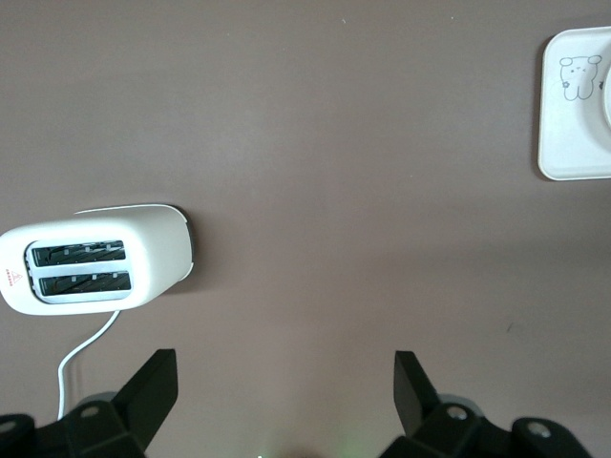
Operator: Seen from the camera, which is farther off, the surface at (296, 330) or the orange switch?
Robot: I don't see any orange switch in this image.
Operator: The toaster located at (96, 268) is how far from the surface at (290, 343)? Measure in inches.
Robot: Estimated: 13.2 inches.
